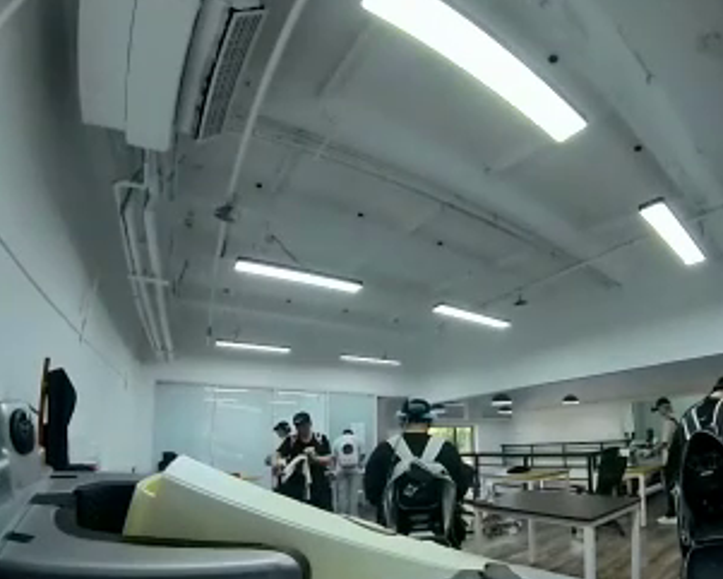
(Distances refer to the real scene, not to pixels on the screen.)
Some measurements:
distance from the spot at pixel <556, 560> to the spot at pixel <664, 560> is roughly 1067 mm
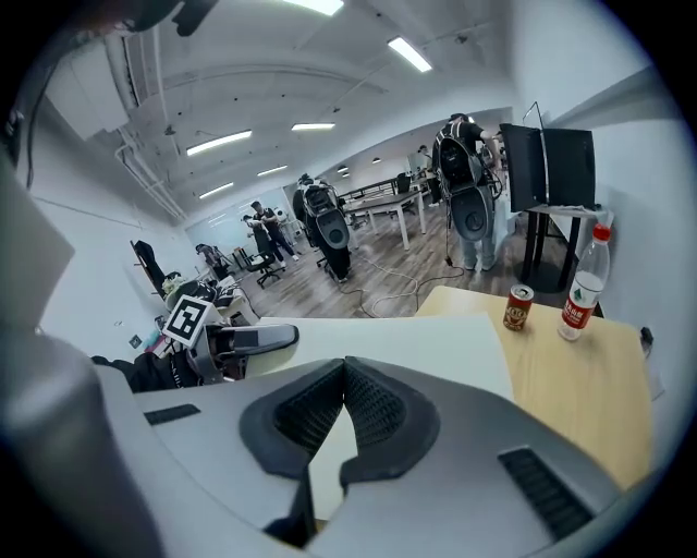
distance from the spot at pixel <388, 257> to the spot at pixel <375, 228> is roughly 1421 mm
